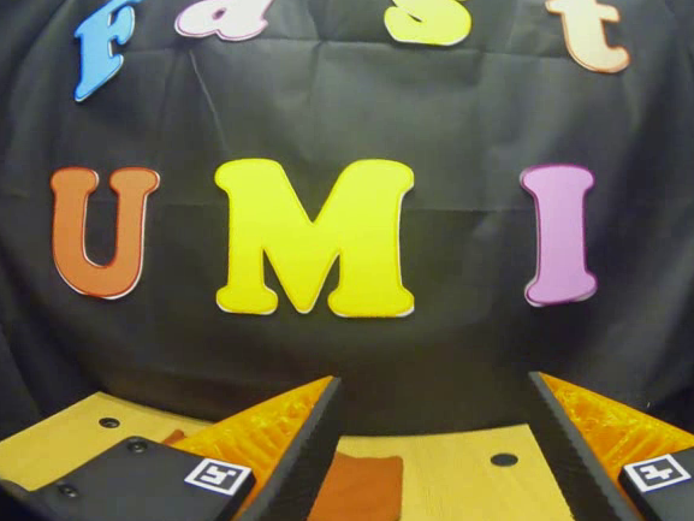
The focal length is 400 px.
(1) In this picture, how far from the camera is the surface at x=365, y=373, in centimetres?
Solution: About 73.5 centimetres.
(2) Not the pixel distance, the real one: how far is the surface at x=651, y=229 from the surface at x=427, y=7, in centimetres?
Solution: Somewhere around 76.5 centimetres.
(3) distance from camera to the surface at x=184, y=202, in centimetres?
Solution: 74.2 centimetres or so.
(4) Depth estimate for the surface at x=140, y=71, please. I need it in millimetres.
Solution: Roughly 728 millimetres.
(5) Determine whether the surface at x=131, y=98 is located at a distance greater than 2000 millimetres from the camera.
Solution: No
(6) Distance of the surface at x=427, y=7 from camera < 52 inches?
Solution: Yes
